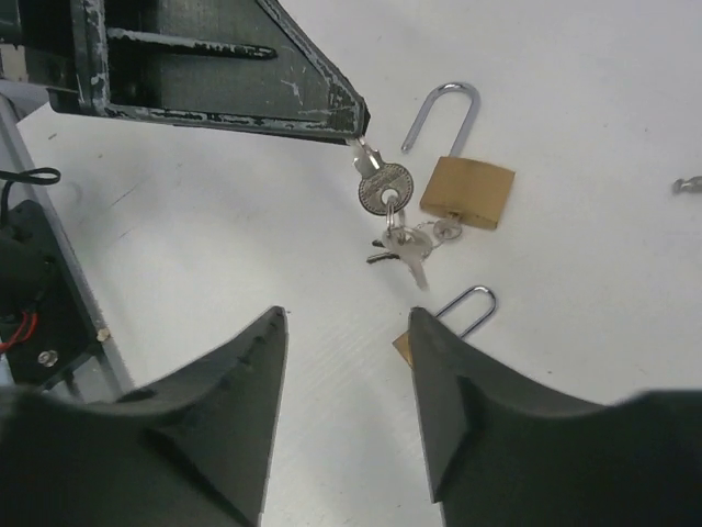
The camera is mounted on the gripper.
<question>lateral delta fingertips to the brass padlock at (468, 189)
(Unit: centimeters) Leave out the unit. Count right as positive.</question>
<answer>8.3</answer>
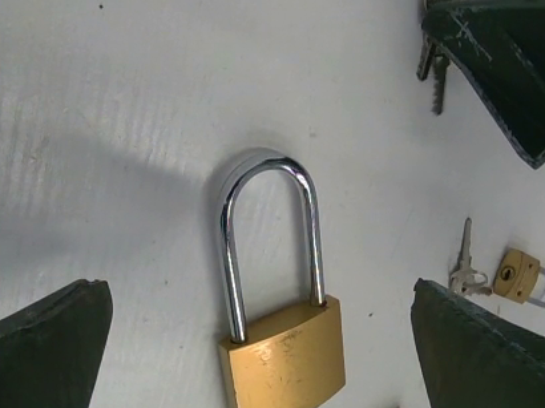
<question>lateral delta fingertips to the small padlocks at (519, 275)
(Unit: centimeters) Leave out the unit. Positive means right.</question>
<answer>15.5</answer>
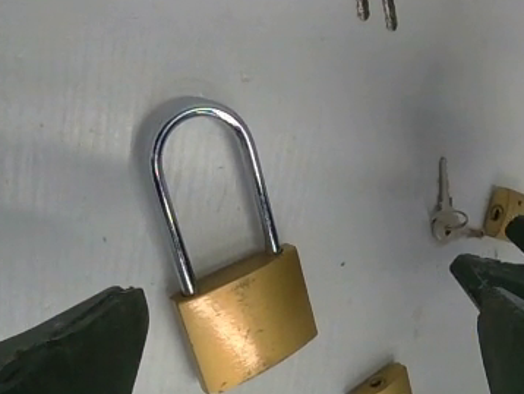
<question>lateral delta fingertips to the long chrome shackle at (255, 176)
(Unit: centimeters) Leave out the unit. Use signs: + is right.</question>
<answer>-2.3</answer>
